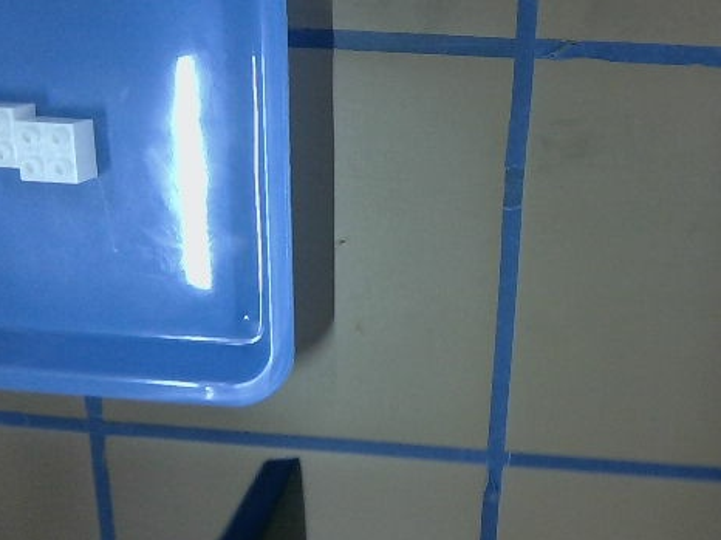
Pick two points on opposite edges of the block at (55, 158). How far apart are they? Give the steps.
Physical size ≈ 3.4 cm
Opposite edges: (55, 118), (55, 183)
Size in the image = 183 − 118 = 65 px
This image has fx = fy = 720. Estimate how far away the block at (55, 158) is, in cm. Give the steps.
Distance = focal length × physical size ÷ size in the image = 720 × 3.4 ÷ 65 = 37.7 cm
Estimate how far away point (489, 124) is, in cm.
37.8
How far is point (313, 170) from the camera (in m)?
0.391
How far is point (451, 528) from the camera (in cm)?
44.7
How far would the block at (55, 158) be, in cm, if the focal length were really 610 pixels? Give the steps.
Distance = focal length × physical size ÷ size in the image = 610 × 3.4 ÷ 65 = 31.9 cm
